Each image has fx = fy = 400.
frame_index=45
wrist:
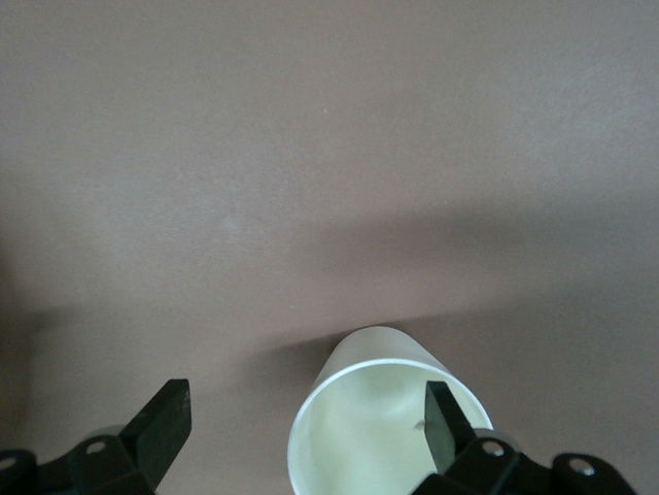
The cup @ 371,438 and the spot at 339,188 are 13.5 centimetres apart.
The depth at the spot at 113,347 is 23.5 centimetres.
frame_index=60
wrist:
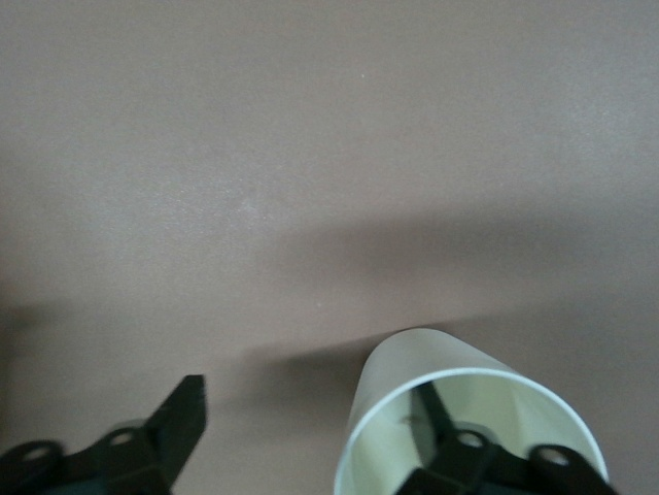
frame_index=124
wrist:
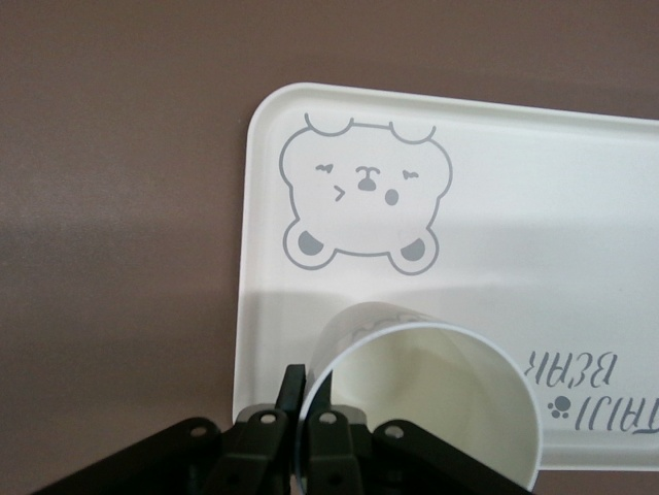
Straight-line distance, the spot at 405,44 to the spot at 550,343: 20.7 centimetres.
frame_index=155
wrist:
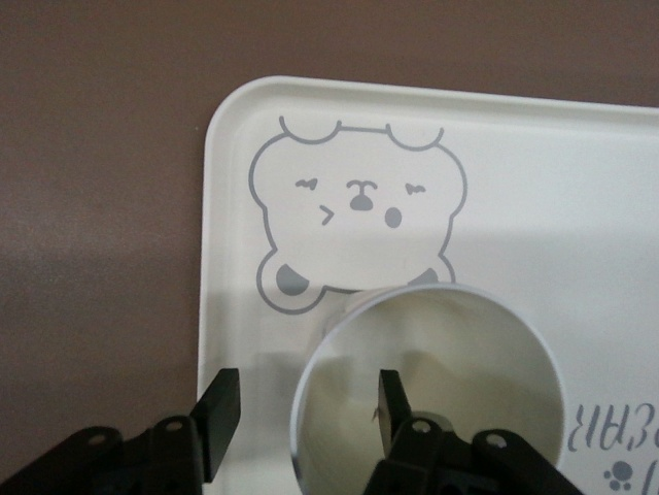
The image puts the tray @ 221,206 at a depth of 17.6 centimetres.
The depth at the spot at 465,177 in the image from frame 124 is 24.2 centimetres.
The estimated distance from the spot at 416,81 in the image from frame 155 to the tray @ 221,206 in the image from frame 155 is 11.1 centimetres.
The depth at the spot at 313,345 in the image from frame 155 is 18.3 centimetres.
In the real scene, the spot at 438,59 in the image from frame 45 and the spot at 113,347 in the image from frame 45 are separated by 24.7 centimetres, point to point.
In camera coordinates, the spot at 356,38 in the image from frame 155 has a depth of 19.0 centimetres.
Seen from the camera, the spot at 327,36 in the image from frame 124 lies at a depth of 23.2 centimetres.
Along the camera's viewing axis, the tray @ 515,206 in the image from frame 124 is 24.6 centimetres out.
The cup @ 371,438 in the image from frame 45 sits 20.9 centimetres from the camera.
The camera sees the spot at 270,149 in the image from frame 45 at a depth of 22.1 centimetres.
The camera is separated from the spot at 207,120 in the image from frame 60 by 19.1 centimetres.
